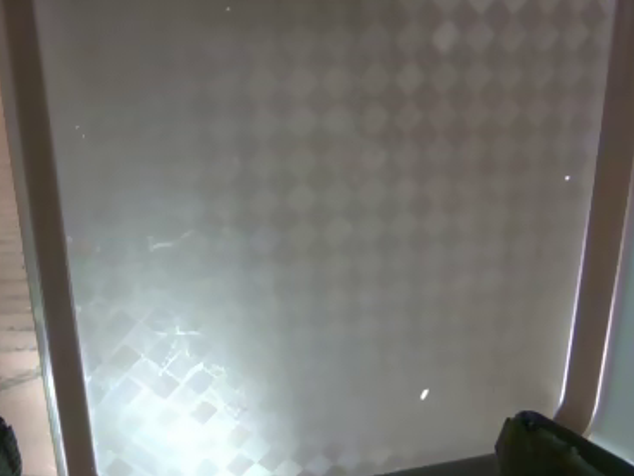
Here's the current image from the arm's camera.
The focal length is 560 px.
1. Give a pixel on the brown tray, and its distance along the optical axis in cm. If it isn't there, say n/a.
(321, 194), 26.6 centimetres
